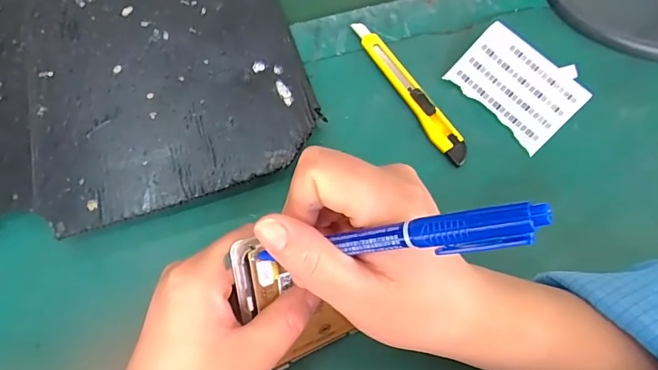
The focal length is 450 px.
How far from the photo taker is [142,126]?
12.57 inches

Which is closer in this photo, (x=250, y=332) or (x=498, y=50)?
(x=250, y=332)

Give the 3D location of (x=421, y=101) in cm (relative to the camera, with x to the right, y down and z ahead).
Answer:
(7.0, -6.3, 33.9)

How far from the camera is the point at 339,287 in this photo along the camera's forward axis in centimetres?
18.3

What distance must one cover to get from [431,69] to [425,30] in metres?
0.037

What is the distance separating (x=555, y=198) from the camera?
1.066 ft

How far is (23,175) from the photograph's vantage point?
0.301 metres

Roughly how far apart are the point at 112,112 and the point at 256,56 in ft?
0.368

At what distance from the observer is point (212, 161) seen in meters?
0.304

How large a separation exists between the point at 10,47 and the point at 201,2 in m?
0.149

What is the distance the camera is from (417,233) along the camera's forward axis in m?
0.165

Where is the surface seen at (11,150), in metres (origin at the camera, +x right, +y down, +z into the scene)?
(-0.217, -0.024, 0.309)

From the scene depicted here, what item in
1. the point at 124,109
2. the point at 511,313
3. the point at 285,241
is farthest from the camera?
the point at 124,109

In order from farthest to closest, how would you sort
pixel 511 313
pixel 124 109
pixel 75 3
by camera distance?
pixel 75 3 > pixel 124 109 > pixel 511 313

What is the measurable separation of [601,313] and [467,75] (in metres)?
0.196

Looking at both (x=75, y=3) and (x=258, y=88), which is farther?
(x=75, y=3)

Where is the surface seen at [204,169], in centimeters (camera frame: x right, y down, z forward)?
(-8.3, -1.0, 30.2)

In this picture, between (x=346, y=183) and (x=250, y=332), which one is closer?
(x=346, y=183)

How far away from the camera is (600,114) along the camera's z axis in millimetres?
351

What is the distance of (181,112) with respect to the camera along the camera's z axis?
32.4 centimetres

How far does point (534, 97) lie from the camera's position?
1.108 feet

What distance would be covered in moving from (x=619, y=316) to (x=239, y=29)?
31.3 centimetres

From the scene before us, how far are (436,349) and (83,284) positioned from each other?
0.227 metres
